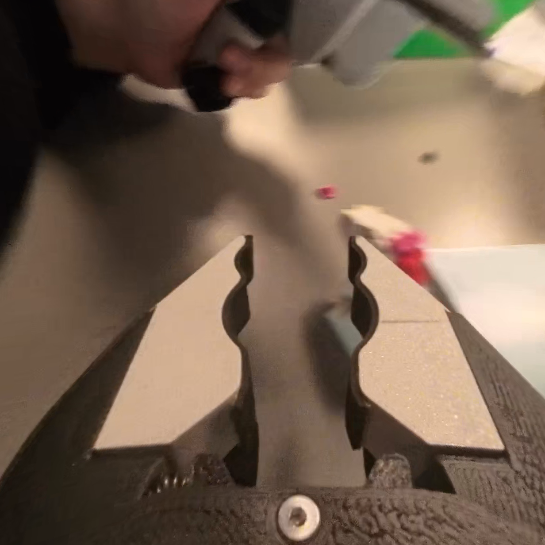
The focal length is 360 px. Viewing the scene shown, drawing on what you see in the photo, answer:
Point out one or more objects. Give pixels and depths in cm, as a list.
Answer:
- tiny pink brick (324, 192): 24.3 cm

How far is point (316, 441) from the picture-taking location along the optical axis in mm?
173

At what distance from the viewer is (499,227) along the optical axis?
0.288 m

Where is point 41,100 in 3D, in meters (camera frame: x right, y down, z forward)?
(-0.119, -0.090, 0.198)

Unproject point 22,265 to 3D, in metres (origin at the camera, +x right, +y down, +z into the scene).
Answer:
(-0.113, -0.003, 0.175)

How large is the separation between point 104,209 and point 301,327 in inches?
4.86

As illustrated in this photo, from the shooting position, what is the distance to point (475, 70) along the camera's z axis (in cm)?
40.7

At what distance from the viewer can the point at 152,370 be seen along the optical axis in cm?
8.0

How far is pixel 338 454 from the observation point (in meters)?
0.173

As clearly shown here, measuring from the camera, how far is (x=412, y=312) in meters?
0.091

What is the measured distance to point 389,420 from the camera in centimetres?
6.6

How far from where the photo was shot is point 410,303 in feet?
0.306

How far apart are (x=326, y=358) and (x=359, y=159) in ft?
0.539

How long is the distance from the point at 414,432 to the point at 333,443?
0.410 feet

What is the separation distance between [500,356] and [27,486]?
0.307 feet
